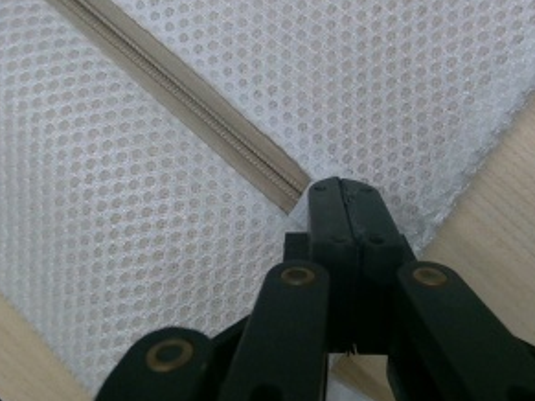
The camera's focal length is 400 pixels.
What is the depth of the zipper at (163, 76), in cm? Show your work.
Real span ≈ 1.3 cm
Edge pixels: (150, 91), (178, 60)
Span in pixels = √((178 − 150)² + (91 − 60)²) = 42 px
Distance = focal length × real span ÷ span in pixels = 400 × 1.3 ÷ 42 = 12.4 cm
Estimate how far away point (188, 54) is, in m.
0.124
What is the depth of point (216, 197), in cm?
12.2
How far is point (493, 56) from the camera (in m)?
0.115
